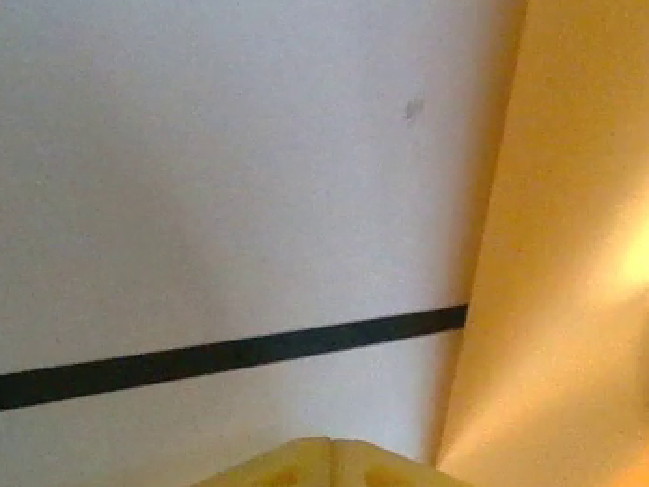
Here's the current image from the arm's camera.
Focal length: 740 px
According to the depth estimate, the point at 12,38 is 0.07 metres from the camera.
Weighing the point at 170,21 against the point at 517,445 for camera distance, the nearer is the point at 170,21.
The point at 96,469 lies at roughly 0.08 metres from the camera.
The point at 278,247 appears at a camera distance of 0.09 metres.
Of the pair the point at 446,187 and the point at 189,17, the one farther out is the point at 446,187.
